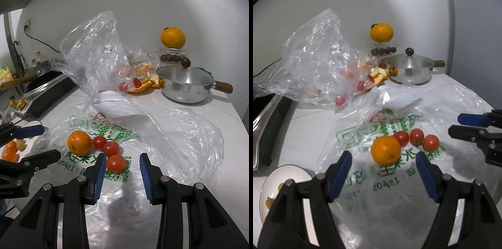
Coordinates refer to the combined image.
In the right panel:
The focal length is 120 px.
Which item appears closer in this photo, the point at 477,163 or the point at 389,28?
the point at 477,163

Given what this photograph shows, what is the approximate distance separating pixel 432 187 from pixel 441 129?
164 millimetres

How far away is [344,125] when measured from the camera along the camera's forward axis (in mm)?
191

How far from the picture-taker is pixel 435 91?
0.660 ft

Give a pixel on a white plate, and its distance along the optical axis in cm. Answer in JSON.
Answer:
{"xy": [287, 172], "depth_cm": 15.2}

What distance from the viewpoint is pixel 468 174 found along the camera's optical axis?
13.5cm

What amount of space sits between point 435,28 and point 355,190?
2.822 ft

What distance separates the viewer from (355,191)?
0.15 meters

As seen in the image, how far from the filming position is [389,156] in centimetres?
15.3

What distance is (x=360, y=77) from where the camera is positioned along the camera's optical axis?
0.986ft

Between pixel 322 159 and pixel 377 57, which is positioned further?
pixel 377 57

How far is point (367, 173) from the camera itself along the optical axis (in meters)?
0.17

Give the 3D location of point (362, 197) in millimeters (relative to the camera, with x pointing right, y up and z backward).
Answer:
(-23, -105, -144)

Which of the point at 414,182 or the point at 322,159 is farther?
the point at 322,159

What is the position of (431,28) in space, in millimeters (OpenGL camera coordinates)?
(319, 583, -476)

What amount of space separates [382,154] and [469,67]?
0.56 meters

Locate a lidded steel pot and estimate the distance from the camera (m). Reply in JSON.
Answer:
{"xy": [410, 69], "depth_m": 0.296}

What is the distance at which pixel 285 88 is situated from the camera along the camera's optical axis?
0.26 meters

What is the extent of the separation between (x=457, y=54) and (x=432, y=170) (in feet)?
1.97

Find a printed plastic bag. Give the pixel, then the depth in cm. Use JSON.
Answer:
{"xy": [364, 183], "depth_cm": 16.0}

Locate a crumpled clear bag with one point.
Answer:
[312, 57]
